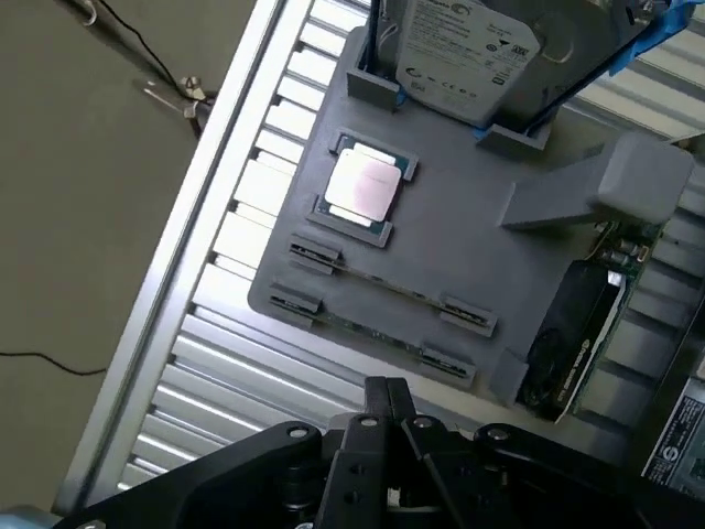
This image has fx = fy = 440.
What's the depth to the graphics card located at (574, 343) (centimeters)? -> 23.1 centimeters
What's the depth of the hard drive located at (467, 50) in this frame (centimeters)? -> 20.6 centimeters
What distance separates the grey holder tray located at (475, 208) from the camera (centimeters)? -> 29.7 centimeters
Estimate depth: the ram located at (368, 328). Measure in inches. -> 11.8 inches
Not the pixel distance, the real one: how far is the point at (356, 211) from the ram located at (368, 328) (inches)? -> 3.2 inches
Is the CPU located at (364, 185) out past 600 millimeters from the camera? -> No
